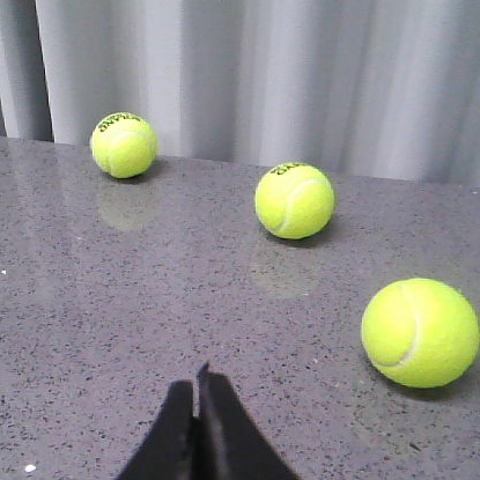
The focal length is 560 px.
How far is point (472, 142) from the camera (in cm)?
59.6
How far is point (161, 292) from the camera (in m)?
0.43
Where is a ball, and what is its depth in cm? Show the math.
Pixel: (420, 330)
Edge pixels: (421, 278), (421, 386)
Span in the image = 386 − 278 = 108 px
Actual span ≈ 6.4 cm
Depth = focal length × actual span ÷ span in the image = 560 × 6.4 ÷ 108 = 33.2 cm
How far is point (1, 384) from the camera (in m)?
0.35
